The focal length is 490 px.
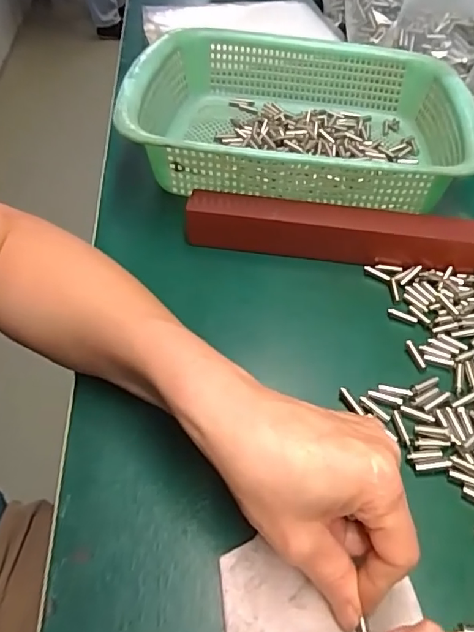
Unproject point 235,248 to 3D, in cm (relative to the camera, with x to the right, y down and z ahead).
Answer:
(0.1, -5.6, 39.0)

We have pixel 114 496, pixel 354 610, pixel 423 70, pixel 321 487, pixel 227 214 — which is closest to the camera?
pixel 321 487

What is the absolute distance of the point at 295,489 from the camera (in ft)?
0.728

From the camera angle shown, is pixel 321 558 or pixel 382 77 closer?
pixel 321 558

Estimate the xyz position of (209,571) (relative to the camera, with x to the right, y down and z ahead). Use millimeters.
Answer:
(-9, 116, 269)

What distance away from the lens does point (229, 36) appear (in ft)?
1.518

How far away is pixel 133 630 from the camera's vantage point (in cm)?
25.8

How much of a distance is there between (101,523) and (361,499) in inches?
5.37

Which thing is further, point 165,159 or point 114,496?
point 165,159

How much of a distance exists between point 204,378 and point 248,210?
0.157 meters

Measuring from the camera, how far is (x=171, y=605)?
0.262 m

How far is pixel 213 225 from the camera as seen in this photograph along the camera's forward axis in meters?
0.373

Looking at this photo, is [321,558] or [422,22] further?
[422,22]

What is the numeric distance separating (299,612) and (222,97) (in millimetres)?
444

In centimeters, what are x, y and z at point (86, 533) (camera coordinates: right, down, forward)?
(-6.9, 10.0, 28.2)

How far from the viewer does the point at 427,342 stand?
1.082 feet

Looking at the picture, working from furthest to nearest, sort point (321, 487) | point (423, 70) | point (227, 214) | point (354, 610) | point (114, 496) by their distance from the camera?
1. point (423, 70)
2. point (227, 214)
3. point (114, 496)
4. point (354, 610)
5. point (321, 487)

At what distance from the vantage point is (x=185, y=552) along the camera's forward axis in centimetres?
27.4

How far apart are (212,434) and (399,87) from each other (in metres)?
0.418

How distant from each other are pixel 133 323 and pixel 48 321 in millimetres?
53

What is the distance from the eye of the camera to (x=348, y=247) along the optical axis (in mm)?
366

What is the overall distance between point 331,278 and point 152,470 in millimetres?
178

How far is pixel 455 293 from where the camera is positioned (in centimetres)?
35.1
